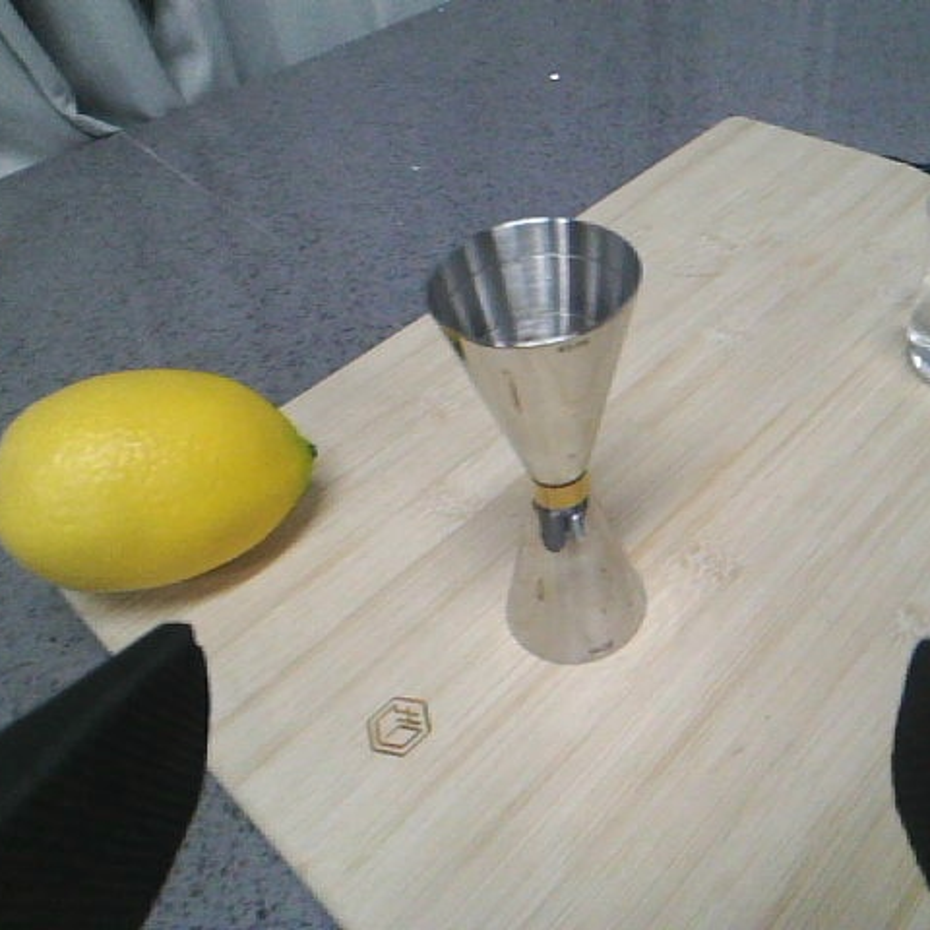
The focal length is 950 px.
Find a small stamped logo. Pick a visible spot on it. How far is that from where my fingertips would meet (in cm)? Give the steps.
Where the fingertips would meet: pixel (557, 697), depth ≈ 11.6 cm
Small stamped logo: pixel (398, 729), depth ≈ 25.7 cm
Ahead = object depth - fingertip depth = 25.7 - 11.6 = 14.1 cm
Right of the fingertips ≈ -4.3 cm
Down from the fingertips ≈ 4.8 cm
Straight-line distance = √(ahead² + right² + down²) = √(14.1² + (-4.3)² + 4.8²) = 15.5 cm
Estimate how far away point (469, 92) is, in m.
0.59
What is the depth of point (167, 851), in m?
0.10
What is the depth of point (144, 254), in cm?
48.5
